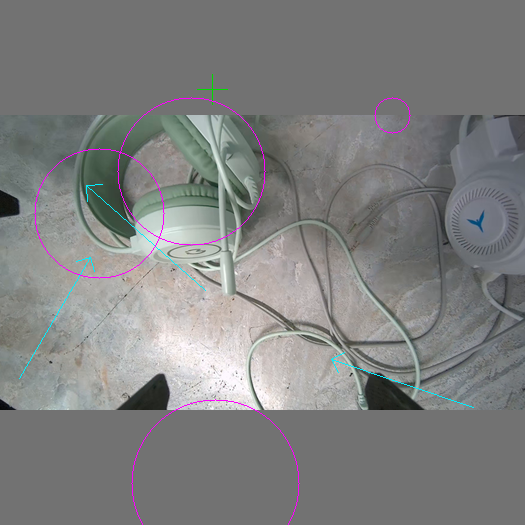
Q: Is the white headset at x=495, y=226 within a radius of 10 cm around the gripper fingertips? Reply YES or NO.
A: NO
